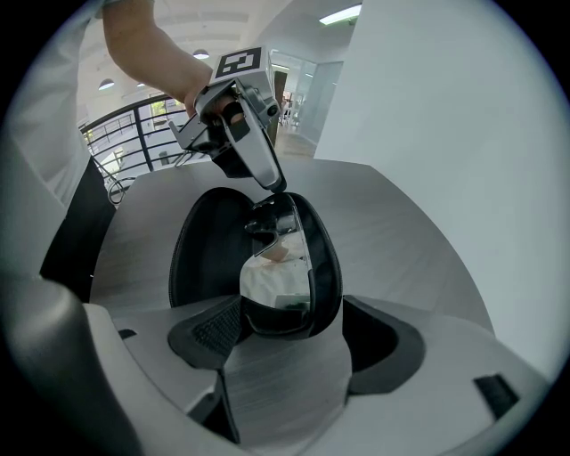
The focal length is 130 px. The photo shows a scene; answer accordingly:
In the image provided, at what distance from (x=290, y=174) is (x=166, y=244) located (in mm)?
264

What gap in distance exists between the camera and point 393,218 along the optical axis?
27.4 cm

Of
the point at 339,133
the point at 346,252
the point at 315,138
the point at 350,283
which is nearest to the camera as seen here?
the point at 350,283

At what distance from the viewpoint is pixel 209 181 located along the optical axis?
22.5cm

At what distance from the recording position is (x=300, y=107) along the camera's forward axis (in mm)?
3459

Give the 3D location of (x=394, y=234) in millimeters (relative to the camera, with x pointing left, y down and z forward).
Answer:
(-225, 14, 239)

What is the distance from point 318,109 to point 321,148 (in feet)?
11.580

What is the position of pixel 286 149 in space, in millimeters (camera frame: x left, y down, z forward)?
(25, -1671, 2613)

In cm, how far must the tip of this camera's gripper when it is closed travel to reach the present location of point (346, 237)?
14.9

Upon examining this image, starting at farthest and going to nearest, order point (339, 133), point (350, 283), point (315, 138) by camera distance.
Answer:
point (315, 138)
point (339, 133)
point (350, 283)

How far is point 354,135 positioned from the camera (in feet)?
1.731

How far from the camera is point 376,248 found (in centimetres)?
20.5

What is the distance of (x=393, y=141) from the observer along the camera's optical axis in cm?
38.6

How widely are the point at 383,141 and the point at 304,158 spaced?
0.379m

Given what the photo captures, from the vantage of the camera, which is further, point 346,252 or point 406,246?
point 406,246

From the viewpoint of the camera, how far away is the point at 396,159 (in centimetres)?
39.9

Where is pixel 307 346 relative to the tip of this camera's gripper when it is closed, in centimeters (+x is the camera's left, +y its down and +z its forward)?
(-2.7, 6.3, 0.0)

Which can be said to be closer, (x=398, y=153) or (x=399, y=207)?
(x=399, y=207)

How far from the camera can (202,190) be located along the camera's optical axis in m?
0.208

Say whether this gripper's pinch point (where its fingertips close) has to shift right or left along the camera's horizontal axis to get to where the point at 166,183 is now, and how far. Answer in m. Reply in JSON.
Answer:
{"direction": "left", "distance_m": 0.227}

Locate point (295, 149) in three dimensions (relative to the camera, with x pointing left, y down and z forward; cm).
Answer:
(-17.0, -174.1, 272.0)

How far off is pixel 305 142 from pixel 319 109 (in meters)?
0.992

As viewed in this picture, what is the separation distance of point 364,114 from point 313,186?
0.533m

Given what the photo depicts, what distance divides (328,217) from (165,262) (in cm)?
24.8

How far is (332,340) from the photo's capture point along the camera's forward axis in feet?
0.367

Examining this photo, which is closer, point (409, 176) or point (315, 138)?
point (409, 176)

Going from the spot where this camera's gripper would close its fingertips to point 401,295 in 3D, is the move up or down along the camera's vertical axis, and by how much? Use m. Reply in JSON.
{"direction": "down", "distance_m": 0.050}
